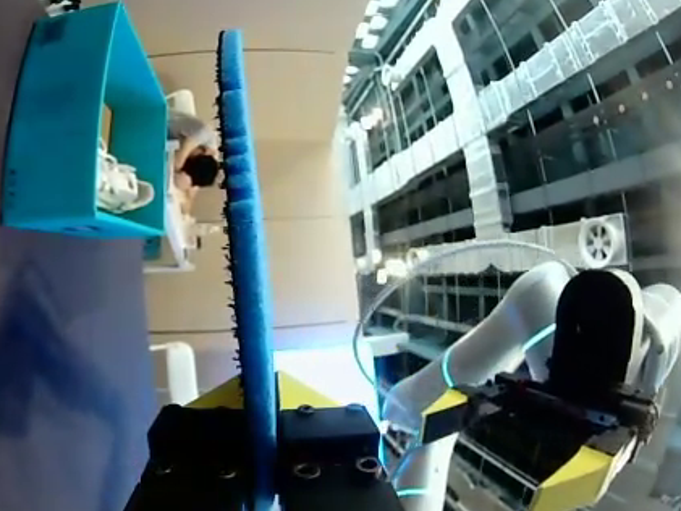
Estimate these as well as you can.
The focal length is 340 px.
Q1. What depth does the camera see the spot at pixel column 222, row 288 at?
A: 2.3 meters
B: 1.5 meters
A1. A: 2.3 meters

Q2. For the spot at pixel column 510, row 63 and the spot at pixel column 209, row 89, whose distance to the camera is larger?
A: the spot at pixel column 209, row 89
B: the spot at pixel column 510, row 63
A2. B: the spot at pixel column 510, row 63

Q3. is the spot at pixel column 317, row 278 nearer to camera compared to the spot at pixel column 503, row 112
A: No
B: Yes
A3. B: Yes

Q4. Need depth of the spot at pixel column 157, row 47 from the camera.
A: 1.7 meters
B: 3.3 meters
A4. A: 1.7 meters

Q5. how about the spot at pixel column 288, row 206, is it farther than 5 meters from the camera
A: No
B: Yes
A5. A: No

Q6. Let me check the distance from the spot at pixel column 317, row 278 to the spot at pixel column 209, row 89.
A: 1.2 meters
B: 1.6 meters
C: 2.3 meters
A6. B: 1.6 meters

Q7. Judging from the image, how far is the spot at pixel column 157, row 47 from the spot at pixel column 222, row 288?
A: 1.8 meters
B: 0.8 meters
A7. A: 1.8 meters

